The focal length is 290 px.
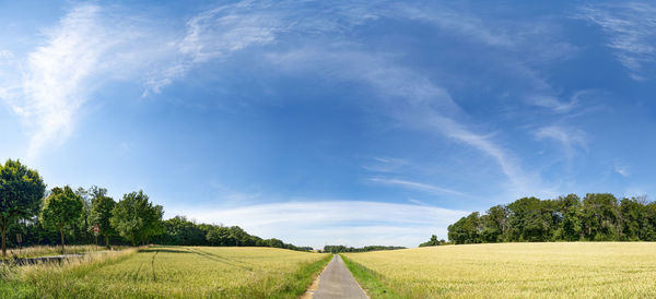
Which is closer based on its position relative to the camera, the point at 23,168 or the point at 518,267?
the point at 518,267

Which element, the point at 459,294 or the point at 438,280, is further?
the point at 438,280

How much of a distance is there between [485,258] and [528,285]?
3191cm

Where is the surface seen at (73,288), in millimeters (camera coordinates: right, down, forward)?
(-9339, 5121, 10758)

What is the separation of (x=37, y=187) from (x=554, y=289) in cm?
5379

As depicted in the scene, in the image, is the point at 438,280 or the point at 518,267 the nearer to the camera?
the point at 438,280

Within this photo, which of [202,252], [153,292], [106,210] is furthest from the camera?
[106,210]

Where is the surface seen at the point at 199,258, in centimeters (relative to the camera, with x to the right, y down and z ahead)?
(-1743, 1476, 3972)

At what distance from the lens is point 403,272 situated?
24500 mm

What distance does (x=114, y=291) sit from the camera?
35.1 feet

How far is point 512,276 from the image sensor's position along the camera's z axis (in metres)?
20.8

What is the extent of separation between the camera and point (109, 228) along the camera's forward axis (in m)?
69.6

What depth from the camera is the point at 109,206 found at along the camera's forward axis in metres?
72.2

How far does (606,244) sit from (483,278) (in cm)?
5979

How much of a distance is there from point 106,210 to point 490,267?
268ft

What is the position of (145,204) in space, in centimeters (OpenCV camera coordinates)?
(-3878, 1176, 6238)

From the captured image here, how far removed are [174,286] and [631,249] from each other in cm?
6351

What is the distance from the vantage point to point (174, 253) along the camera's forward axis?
49125mm

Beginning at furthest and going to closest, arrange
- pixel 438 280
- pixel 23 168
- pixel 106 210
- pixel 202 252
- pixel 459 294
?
pixel 106 210
pixel 202 252
pixel 23 168
pixel 438 280
pixel 459 294

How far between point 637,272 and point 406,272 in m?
15.7

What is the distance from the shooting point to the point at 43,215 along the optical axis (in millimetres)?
47000

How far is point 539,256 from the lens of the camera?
4072cm

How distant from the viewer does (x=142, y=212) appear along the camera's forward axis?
60750mm
